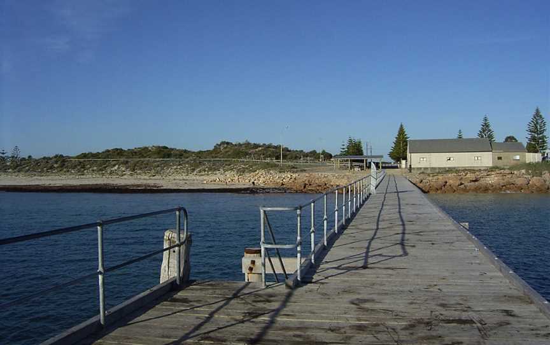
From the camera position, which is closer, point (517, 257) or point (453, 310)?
point (453, 310)

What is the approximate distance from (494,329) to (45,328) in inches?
340

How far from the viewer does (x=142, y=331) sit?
4.43 meters

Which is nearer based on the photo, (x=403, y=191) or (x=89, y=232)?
(x=89, y=232)

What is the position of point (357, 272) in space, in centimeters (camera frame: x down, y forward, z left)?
(148, 697, -122)

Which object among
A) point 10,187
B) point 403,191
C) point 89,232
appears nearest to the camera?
point 89,232

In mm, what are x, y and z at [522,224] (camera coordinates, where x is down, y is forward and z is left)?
(2608, 23750, -12462)

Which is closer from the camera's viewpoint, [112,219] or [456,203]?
[112,219]

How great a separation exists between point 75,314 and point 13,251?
7.66 meters

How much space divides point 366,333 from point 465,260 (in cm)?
428

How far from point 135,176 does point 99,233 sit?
76.8m

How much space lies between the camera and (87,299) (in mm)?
11453

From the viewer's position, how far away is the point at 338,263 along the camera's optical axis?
768cm

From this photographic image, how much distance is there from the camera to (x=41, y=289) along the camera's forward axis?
11.9 metres

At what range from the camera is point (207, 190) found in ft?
162

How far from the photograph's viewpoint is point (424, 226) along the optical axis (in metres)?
12.5

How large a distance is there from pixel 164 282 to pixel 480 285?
161 inches

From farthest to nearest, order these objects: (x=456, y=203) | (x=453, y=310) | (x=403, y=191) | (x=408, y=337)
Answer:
(x=456, y=203)
(x=403, y=191)
(x=453, y=310)
(x=408, y=337)

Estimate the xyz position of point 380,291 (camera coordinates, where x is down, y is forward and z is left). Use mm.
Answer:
(1491, 5934, -1323)

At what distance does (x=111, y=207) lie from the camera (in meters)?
34.4

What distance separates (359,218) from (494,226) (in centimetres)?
1210

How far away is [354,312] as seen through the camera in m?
5.03

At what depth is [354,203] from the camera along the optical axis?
15.8 m
